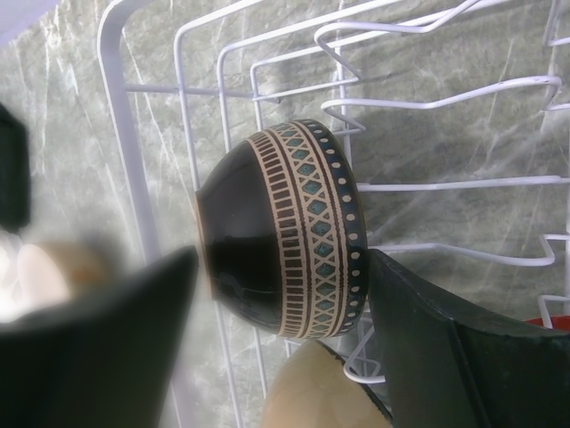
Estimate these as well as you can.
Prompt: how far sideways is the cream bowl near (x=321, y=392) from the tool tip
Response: Roughly 0.021 m to the right.

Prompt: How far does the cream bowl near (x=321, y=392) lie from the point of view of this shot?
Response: That's 0.172 m.

